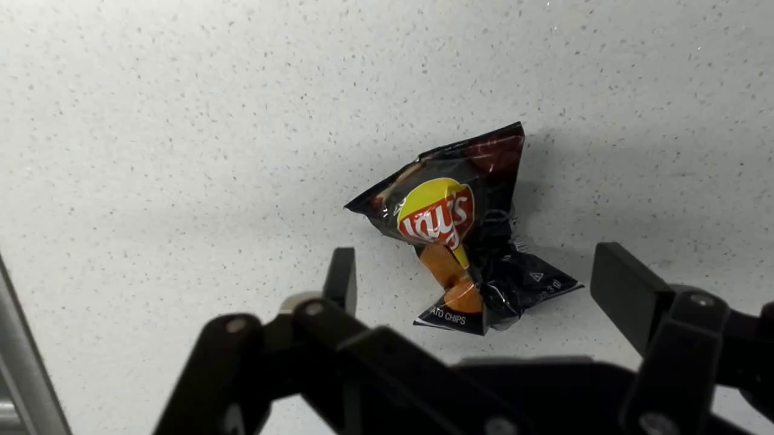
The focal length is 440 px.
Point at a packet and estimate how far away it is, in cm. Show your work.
Position in the image: (439, 206)
Edges: (427, 151), (494, 327)
Size in the image = sqrt((494 - 427)^2 + (327 - 151)^2) = 188 px
Actual size ≈ 12.2 cm
Distance from the camera = focal length * actual size / size in the image = 440 * 12.2 / 188 = 28.6 cm
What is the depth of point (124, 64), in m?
0.306
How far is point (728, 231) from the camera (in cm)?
32.9
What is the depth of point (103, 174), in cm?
33.5
